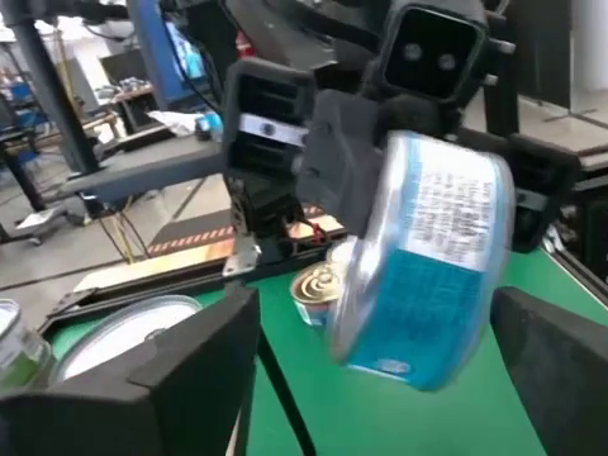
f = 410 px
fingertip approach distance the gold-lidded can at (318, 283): 36 cm
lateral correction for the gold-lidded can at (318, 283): left
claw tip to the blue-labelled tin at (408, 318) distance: 1 cm
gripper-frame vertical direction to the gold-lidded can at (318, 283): down
